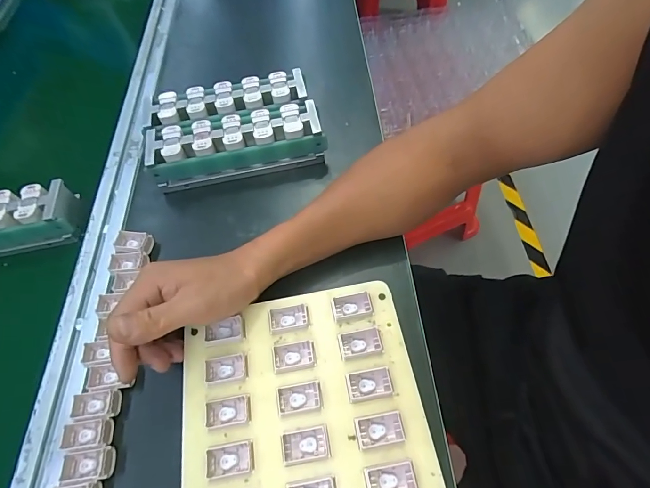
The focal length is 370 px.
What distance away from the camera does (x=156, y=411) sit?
0.339 m

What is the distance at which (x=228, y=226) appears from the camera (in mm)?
403

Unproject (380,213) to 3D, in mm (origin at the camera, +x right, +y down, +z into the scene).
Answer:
(51, -28, 345)

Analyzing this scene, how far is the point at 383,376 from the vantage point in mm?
292

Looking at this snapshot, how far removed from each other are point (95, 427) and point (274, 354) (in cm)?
15.8

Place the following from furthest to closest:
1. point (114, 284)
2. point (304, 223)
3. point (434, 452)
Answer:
point (114, 284) > point (304, 223) > point (434, 452)

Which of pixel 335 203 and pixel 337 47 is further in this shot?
pixel 337 47

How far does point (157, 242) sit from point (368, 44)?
27.60 inches

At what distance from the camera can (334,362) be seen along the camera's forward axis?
0.975 feet

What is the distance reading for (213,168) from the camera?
0.415 m

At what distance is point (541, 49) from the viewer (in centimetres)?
27.6

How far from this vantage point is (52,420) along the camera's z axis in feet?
1.030

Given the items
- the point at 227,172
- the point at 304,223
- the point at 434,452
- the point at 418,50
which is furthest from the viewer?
the point at 418,50

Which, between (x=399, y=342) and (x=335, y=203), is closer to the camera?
(x=399, y=342)

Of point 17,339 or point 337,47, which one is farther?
point 17,339

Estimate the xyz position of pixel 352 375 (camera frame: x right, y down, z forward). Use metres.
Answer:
(0.021, 0.103, 0.292)

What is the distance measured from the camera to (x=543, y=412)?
0.336 meters

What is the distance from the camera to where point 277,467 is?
262mm

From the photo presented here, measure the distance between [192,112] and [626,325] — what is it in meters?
0.441

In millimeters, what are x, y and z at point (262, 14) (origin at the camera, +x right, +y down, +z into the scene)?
(-108, -399, 650)

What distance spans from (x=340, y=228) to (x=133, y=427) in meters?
0.251

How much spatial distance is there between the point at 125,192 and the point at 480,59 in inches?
29.83

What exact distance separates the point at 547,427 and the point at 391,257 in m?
0.202
